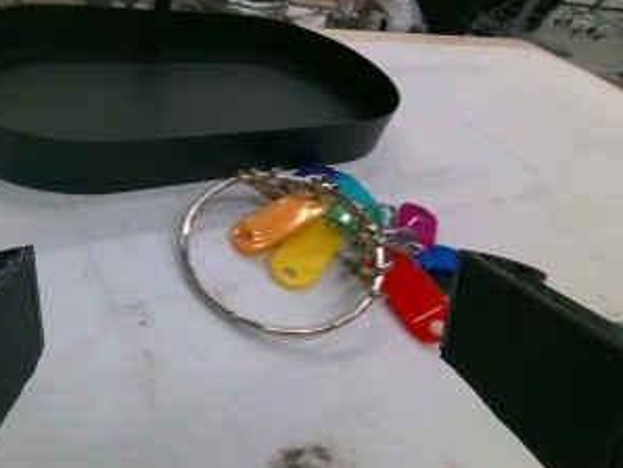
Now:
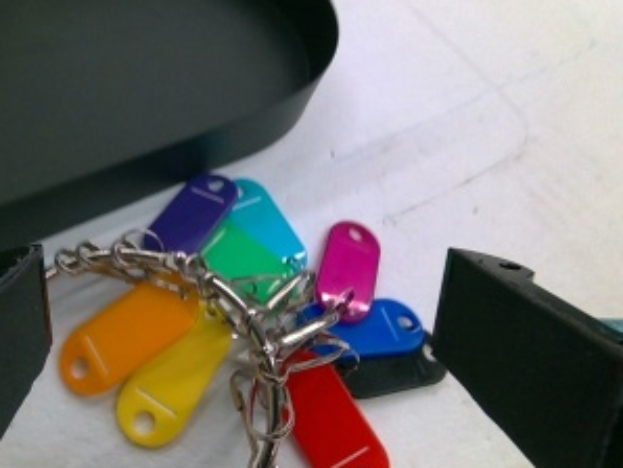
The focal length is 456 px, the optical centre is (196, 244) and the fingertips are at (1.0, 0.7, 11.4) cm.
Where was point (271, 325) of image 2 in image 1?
[374, 221]
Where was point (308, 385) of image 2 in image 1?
[397, 267]
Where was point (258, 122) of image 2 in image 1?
[349, 136]
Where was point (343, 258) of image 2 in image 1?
[413, 217]
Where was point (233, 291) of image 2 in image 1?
[346, 202]
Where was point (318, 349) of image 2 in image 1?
[404, 247]
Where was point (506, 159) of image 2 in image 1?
[527, 194]
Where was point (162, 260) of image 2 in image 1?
[301, 181]
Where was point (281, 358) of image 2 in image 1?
[380, 239]
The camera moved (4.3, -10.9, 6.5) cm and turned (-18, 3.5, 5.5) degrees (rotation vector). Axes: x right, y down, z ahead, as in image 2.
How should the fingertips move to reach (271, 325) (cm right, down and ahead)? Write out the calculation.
In image 1: (374, 221)
Lens distortion: small
Corrected for the turn = (374, 221) rotated by (18, -3.5, -5.5) degrees = (344, 55)
Parallax in y = 55 − 325 = -270 px
Pixels from centre = 55 − 244 = -189 px
Depth = (focal length × move down − pixels from centre × move ahead) / parallax = (456 × (-10.9) − (-189) × 6.5) / (-270) = (-4970.4 − (-1228.5)) / (-270) = -3741.9 / (-270) = 13.9 cm
Right of the camera = (x − centre x) × depth / focal length = (271 − 196) × 13.9 / 456 = 2.3 cm
Down from the camera = (y − centre y) × depth / focal length = (325 − 244) × 13.9 / 456 = 2.5 cm
From the fingertips = (right, down, depth) − fingertips = (2.3, 2.5, 13.9) − (1.0, 0.7, 11.4) = (1.3, 1.8, 2.5) cm
If I closed now, would that point be between the fingertips? no
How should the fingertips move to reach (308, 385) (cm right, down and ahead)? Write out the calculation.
In image 1: (397, 267)
Lens distortion: small
Corrected for the turn = (397, 267) rotated by (18, -3.5, -5.5) degrees = (366, 104)
Parallax in y = 104 − 385 = -281 px
Pixels from centre = 104 − 244 = -140 px
Depth = (focal length × move down − pixels from centre × move ahead) / parallax = (456 × (-10.9) − (-140) × 6.5) / (-281) = (-4970.4 − (-910)) / (-281) = -4060.4 / (-281) = 14.4 cm
Right of the camera = (x − centre x) × depth / focal length = (308 − 196) × 14.4 / 456 = 3.5 cm
Down from the camera = (y − centre y) × depth / focal length = (385 − 244) × 14.4 / 456 = 4.5 cm
From the fingertips = (right, down, depth) − fingertips = (3.5, 4.5, 14.4) − (1.0, 0.7, 11.4) = (2.5, 3.8, 3.0) cm
If I closed now, would that point be between the fingertips? no
